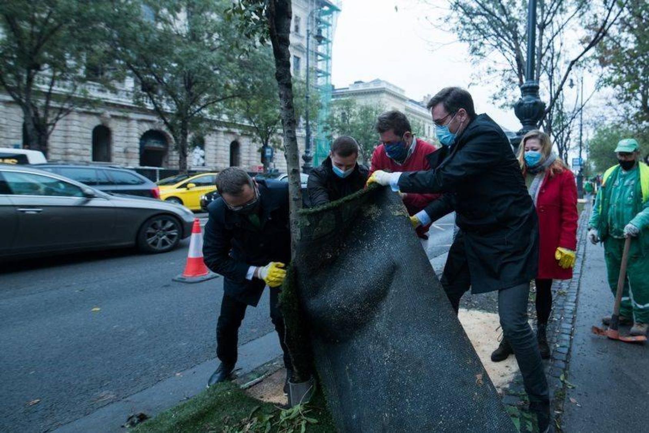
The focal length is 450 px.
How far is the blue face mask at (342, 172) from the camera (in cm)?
302.6
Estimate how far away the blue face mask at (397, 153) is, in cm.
317.0
